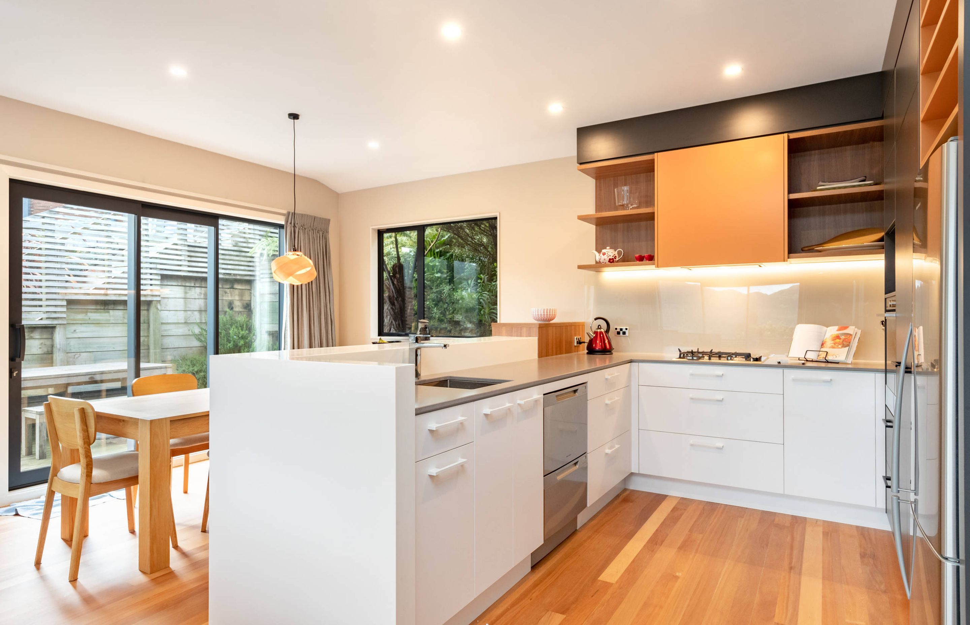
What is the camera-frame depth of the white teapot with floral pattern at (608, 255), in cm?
406.2
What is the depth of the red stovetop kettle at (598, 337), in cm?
399.6
